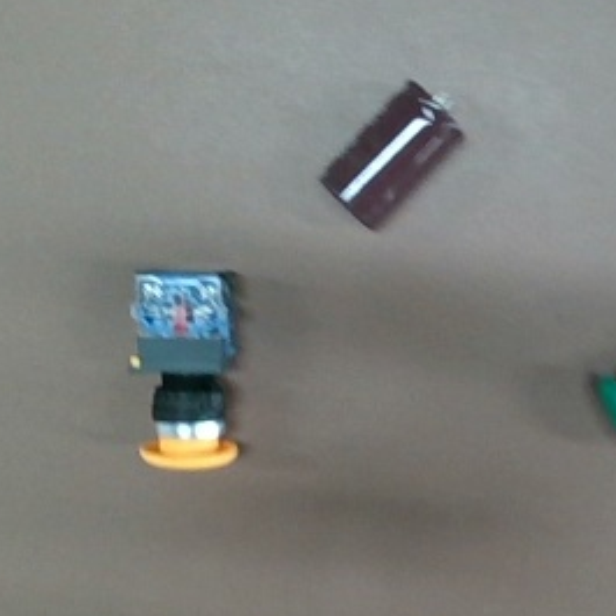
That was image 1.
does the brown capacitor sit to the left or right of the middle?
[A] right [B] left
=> A
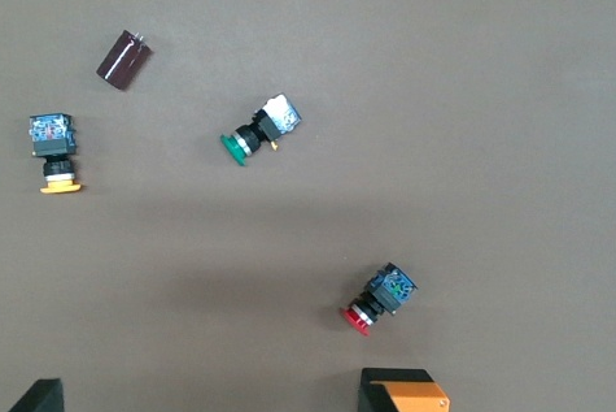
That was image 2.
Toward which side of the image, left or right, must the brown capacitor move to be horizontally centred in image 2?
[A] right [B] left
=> A
